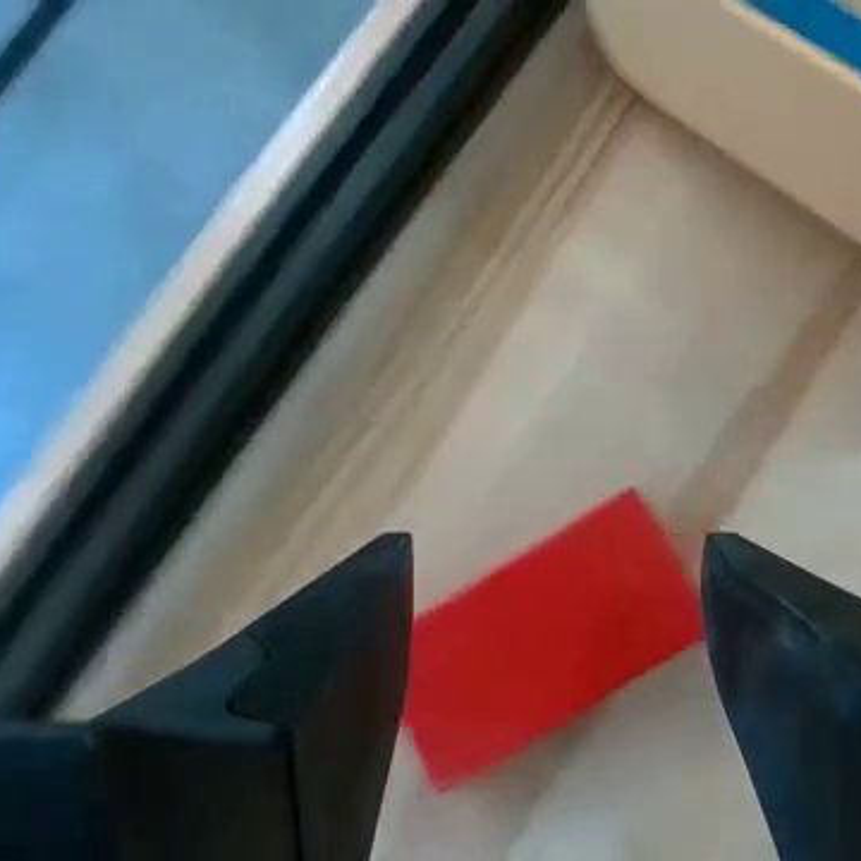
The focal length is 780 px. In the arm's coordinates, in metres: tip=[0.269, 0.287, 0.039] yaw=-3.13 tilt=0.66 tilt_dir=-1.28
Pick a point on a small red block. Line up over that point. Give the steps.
Small red block: pixel (548, 634)
Where the gripper would land: (592, 593)
Gap right in the image ~ -0.008 m
Gap up in the image ~ -0.007 m
Image right, in the arm's axes = (cos(yaw), sin(yaw)) = (cos(-3.13), sin(-3.13)) = (-1.000, -0.012)
Image up, in the arm's axes = (-sin(yaw), cos(yaw)) = (0.012, -1.000)
Move = gap right * image right + gap up * image up = -0.008 * (-1.000, -0.012) + (-0.007) * (0.012, -1.000) = (0.008, 0.007) m
New position = tip + move = (0.269, 0.287) + (0.008, 0.007) = (0.277, 0.294) m
Length of the move = sqrt(0.008**2 + 0.007**2) = 0.011 m
Lined up before moving (within 0.02 m)? 0.011 < 0.02, so yes
